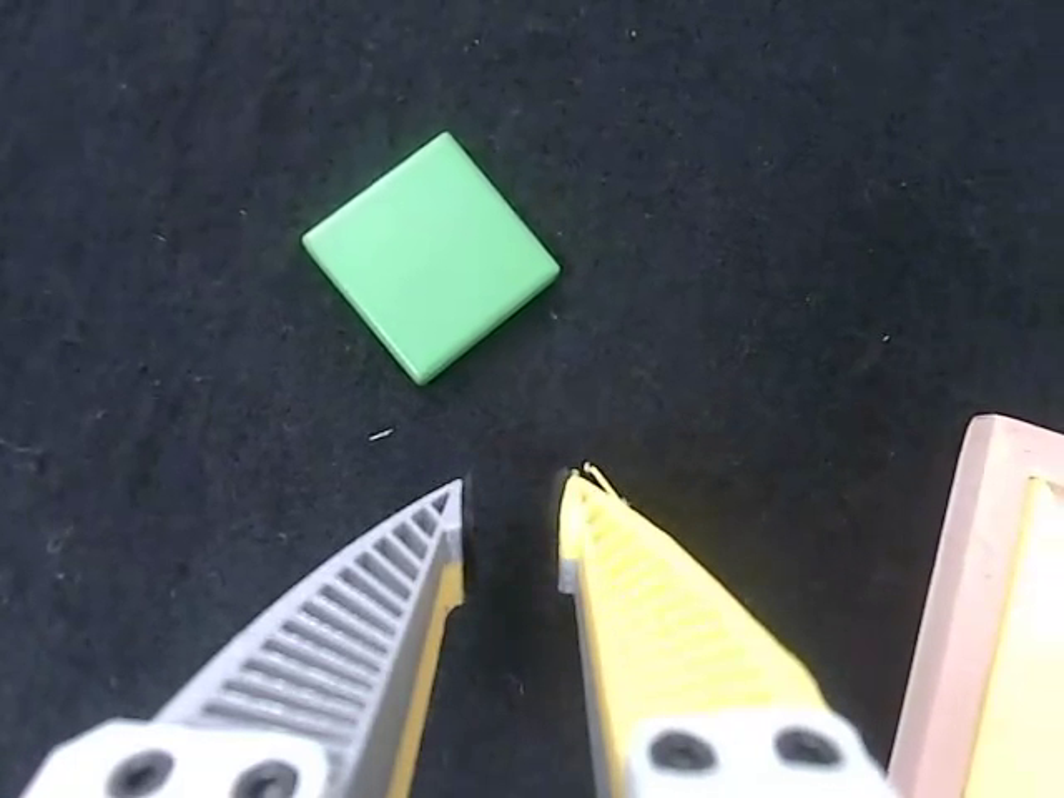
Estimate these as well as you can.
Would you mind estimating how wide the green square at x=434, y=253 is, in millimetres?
I'd say 35 mm.
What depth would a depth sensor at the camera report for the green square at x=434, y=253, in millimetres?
Roughly 142 mm from the viewpoint.
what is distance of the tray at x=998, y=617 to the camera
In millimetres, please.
Maybe 149 mm.
